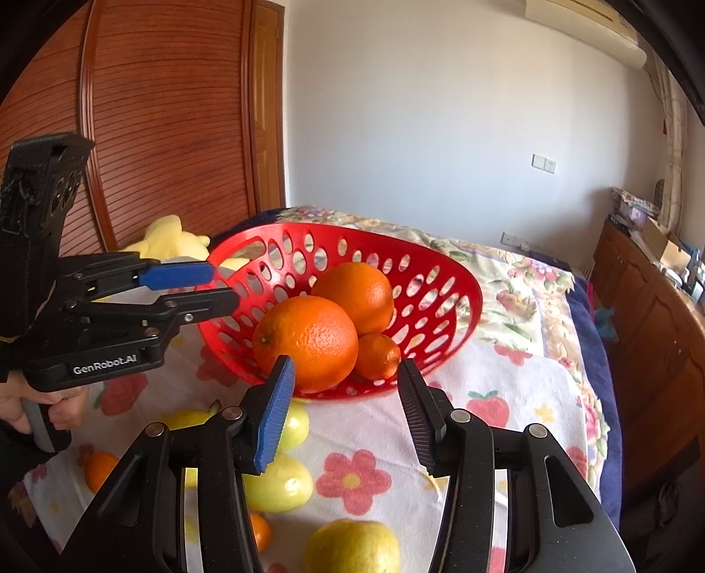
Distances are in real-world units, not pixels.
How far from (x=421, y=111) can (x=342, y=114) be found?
570 mm

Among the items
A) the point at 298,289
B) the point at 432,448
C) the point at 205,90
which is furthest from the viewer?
the point at 205,90

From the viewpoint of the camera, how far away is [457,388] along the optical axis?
23.9cm

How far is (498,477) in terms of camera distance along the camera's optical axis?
6.28 inches

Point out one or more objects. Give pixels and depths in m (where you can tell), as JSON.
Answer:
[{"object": "red perforated basket", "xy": [445, 273], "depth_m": 0.255}, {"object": "slatted wooden wardrobe", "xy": [168, 132], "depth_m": 0.649}, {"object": "small orange", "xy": [99, 470]}]

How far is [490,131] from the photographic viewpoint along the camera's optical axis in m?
1.321

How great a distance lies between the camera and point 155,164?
2.154 feet

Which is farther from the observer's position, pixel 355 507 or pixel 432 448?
pixel 355 507

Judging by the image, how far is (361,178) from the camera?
189.7cm

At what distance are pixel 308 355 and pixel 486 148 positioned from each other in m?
1.812

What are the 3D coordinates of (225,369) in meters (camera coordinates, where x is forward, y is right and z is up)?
(0.253, -0.124, -0.080)

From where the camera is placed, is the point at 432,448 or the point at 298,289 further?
the point at 298,289

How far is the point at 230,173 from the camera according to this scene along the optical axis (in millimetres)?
987

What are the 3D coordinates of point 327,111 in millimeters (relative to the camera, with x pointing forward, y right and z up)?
(1678, -134, 1332)

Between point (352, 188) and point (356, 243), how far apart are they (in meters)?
1.803

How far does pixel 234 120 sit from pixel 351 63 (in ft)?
3.716

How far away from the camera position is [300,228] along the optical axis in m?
0.313

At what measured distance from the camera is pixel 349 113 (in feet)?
5.361
